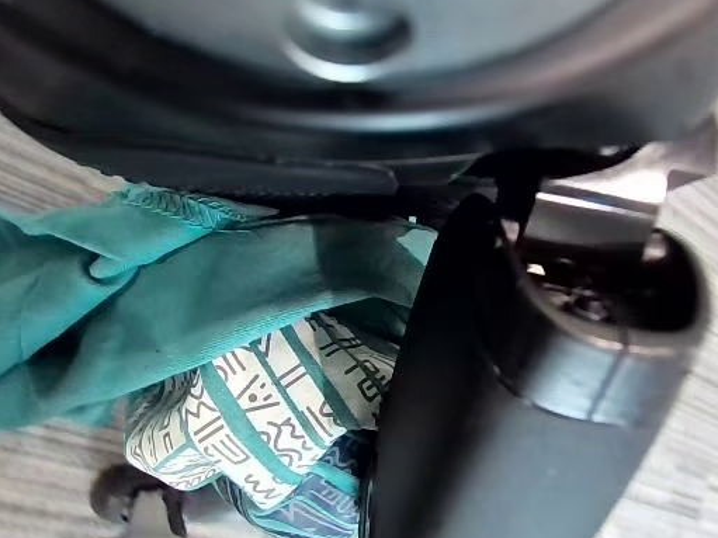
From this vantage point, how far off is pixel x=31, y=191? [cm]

46.6

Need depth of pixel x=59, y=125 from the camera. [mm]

53

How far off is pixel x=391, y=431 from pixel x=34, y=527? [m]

0.587

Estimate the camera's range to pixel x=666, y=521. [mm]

903

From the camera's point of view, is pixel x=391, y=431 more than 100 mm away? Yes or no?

no

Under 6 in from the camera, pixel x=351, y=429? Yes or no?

yes

